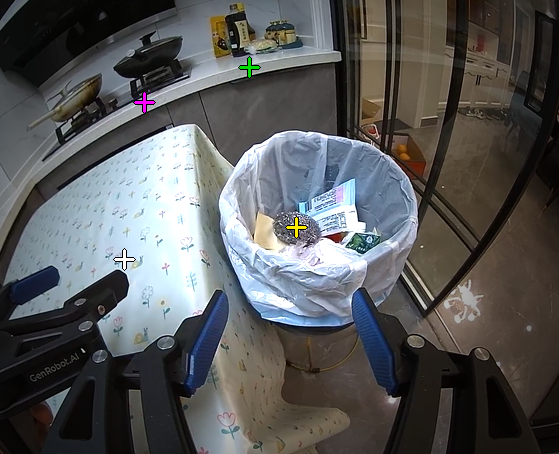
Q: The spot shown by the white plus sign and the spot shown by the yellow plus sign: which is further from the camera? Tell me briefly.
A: I think the spot shown by the yellow plus sign.
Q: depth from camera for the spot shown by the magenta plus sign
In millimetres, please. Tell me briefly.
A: The depth is 633 millimeters.
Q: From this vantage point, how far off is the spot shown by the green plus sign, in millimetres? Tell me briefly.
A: 676 millimeters from the camera.
